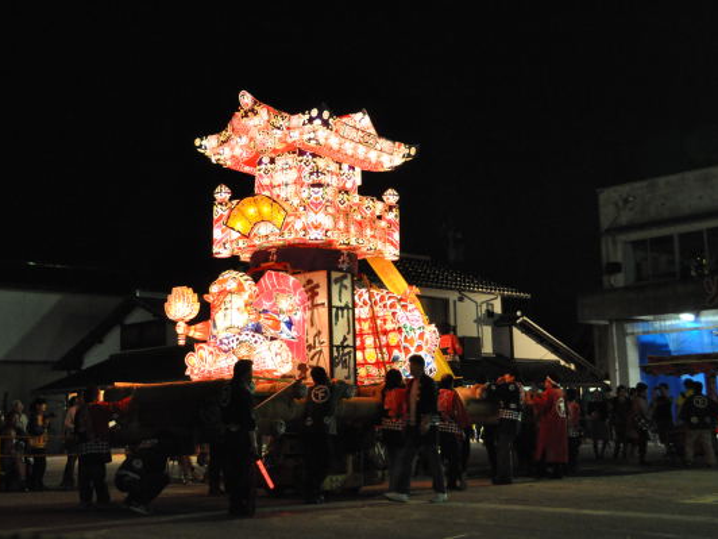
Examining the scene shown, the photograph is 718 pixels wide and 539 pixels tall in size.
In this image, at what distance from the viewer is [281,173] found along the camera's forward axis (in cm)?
1644

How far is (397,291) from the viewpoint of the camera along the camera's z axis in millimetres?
17794

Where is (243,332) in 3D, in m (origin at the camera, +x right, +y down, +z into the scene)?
(-1.95, 1.07, 14.37)

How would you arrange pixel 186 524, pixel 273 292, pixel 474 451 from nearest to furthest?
pixel 186 524 < pixel 273 292 < pixel 474 451

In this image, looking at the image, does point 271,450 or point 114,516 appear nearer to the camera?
point 114,516

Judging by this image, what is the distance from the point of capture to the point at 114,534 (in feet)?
27.9

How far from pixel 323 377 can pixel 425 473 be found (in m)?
6.40

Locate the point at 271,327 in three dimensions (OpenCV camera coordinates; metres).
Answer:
(-1.52, 1.02, 14.93)

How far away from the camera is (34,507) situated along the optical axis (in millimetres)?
12187

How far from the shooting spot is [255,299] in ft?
49.4

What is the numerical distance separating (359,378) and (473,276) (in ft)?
74.3

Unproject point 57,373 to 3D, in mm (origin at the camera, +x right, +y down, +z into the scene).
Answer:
(-12718, 4381, 35978)

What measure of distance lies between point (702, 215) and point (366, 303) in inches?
660

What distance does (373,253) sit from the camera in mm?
17030

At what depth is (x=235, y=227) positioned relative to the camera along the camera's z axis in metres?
16.0

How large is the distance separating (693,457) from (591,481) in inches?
199

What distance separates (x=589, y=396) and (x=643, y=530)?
30.0 metres

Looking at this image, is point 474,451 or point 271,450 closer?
point 271,450

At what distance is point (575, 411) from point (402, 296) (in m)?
4.28

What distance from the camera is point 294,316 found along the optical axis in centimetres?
1543

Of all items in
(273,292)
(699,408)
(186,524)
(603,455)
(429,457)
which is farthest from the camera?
(603,455)

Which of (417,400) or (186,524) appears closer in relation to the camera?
(186,524)

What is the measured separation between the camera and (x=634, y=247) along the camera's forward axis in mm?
31047
